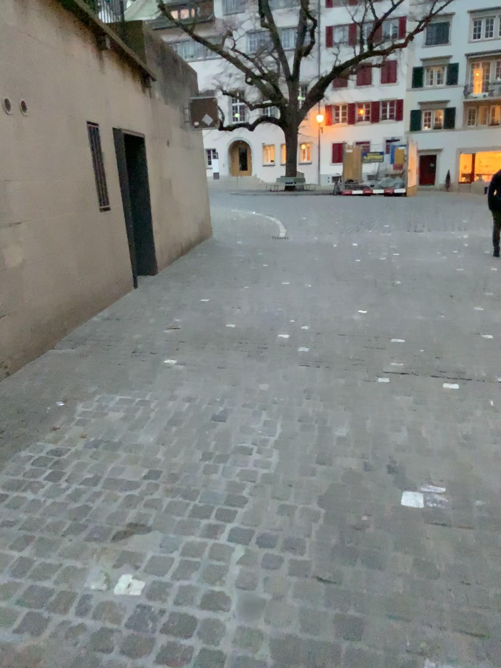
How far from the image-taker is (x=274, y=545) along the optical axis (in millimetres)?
2057

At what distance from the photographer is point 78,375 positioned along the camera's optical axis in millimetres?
3830

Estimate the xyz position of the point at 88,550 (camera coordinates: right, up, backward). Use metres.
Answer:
(-0.59, -0.82, -2.01)

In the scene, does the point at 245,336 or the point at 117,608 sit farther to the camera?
the point at 245,336

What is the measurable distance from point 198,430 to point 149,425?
0.29 metres

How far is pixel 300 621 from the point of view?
171cm

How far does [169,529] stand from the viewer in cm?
214

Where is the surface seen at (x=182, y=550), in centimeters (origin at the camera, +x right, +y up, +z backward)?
(-24, -82, -202)

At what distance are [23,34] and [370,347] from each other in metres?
3.71

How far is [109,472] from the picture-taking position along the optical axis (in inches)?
101

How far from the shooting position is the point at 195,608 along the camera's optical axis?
175 cm

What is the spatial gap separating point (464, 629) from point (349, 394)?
6.13ft

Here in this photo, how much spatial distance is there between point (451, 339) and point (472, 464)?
2150 mm

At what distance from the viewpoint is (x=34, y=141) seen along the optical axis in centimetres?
439

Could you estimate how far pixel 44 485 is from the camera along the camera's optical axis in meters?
2.45

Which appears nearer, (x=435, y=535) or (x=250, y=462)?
(x=435, y=535)

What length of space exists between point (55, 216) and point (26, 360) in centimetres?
133

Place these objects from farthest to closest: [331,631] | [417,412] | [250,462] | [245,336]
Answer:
[245,336] > [417,412] > [250,462] > [331,631]

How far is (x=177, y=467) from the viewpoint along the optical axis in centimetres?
261

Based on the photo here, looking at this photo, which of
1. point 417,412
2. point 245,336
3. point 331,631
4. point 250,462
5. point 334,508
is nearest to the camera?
point 331,631

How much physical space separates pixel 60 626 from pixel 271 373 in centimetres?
237

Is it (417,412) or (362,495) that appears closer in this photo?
(362,495)

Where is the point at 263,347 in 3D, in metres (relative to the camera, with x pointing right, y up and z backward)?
(0.11, -0.16, -4.43)
